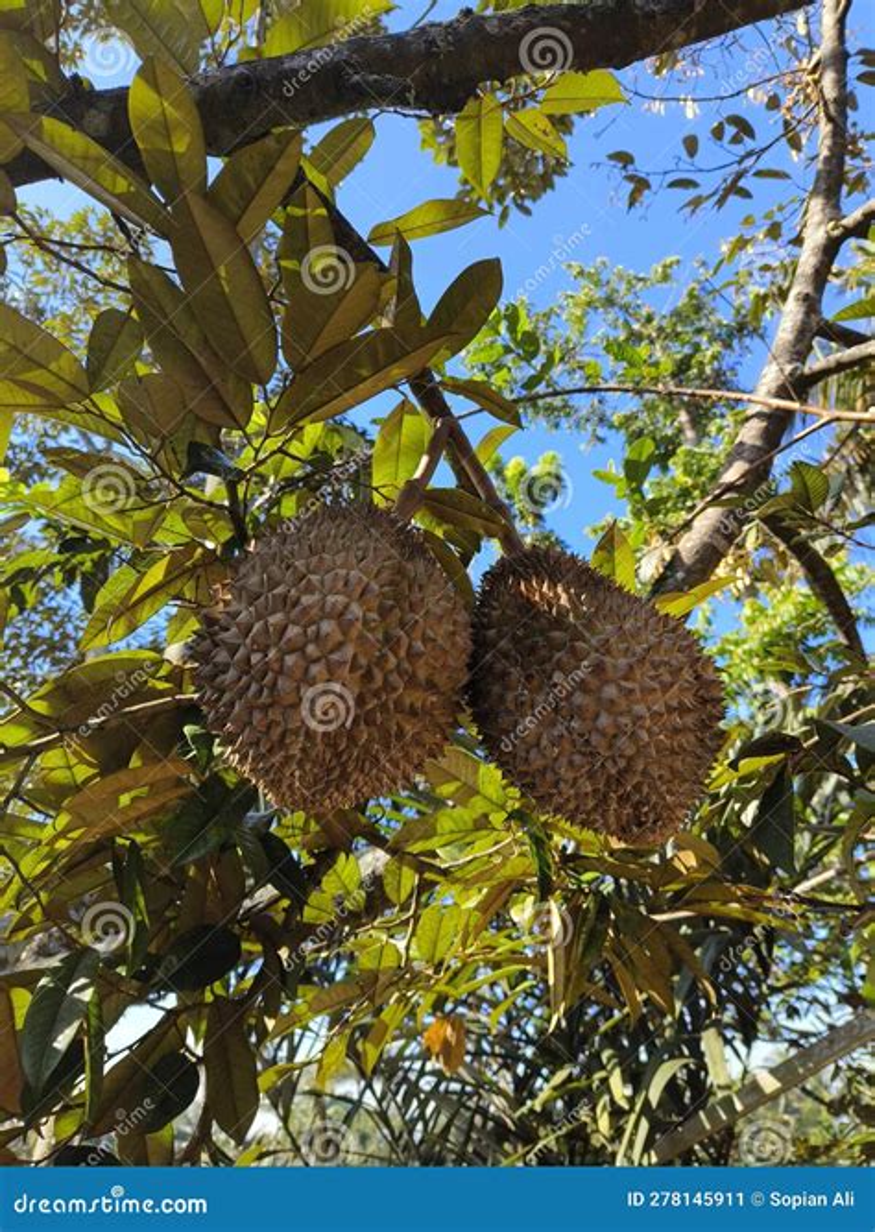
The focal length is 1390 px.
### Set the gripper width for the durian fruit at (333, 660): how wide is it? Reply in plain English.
That'd be about 7.1 inches.

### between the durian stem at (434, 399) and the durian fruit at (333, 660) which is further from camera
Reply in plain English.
Looks like the durian stem.

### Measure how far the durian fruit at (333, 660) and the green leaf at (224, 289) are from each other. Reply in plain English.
approx 8.6 inches

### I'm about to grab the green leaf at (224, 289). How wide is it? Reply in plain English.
Around 1.7 inches across.

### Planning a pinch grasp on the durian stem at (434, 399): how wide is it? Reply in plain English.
Something like 0.6 inches.

